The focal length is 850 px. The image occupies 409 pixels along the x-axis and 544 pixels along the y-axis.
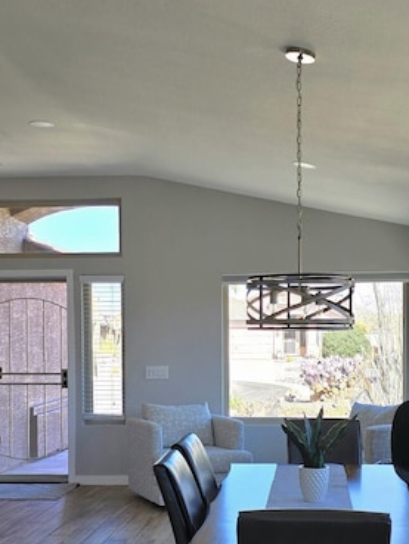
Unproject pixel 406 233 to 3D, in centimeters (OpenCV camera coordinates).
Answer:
(195, -36, 822)

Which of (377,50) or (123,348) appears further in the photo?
(123,348)

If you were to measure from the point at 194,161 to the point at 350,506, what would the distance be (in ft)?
13.6

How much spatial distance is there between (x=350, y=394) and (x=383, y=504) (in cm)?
462

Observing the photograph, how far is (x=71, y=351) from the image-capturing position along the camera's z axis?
27.7ft

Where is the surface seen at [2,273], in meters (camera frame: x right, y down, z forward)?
(-2.01, 0.03, 8.53)

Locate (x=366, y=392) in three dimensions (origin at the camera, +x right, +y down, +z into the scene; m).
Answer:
(1.57, 1.17, 8.08)

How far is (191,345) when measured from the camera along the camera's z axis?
8350 millimetres

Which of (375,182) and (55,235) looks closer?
(375,182)

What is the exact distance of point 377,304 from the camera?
8.18m

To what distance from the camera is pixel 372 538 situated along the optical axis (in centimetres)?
232

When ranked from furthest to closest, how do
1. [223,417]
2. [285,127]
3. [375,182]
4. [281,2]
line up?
[223,417]
[375,182]
[285,127]
[281,2]

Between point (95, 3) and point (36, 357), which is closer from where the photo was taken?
point (95, 3)

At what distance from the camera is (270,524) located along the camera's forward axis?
7.69 feet

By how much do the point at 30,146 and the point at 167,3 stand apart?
12.6 feet

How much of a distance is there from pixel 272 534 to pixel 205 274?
607cm

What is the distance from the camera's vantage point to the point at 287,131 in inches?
211

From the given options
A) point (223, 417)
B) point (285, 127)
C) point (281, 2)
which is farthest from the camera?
point (223, 417)

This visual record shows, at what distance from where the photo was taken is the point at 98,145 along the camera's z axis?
6.99 m

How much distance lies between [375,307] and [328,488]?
4471mm

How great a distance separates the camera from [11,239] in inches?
337

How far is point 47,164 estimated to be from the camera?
7.93m

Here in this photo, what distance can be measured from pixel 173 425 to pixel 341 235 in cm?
246
